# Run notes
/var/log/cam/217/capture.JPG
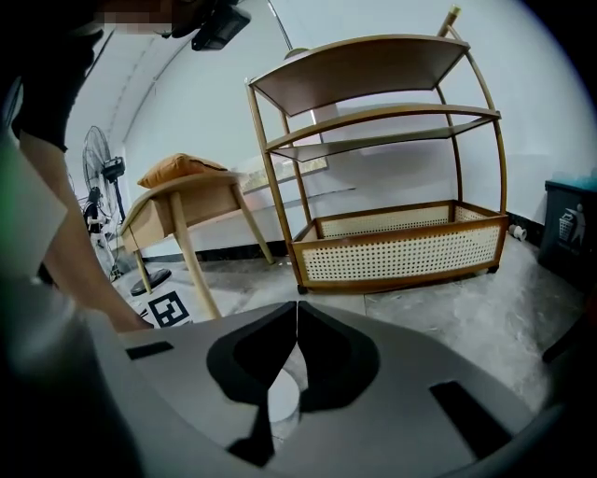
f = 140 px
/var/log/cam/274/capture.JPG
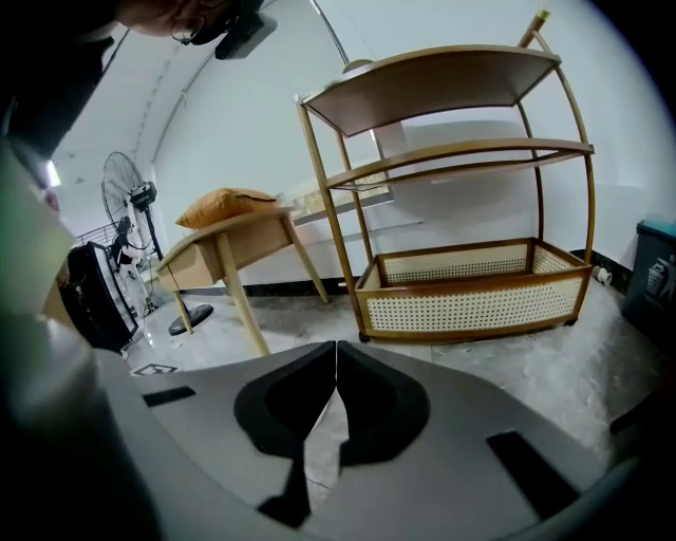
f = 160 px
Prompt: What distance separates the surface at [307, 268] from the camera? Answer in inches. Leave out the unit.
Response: 26.8

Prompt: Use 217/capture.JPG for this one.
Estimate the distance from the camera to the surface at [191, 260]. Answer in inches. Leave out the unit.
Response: 13.4

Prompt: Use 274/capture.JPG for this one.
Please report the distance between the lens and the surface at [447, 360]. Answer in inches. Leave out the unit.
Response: 12.5

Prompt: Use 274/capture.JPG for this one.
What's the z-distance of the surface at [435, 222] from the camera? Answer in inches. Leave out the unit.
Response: 20.3

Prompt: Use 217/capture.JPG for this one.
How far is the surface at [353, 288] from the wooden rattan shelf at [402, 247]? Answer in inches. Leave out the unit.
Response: 6.7

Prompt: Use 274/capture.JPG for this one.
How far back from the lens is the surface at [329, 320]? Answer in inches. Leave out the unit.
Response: 24.5

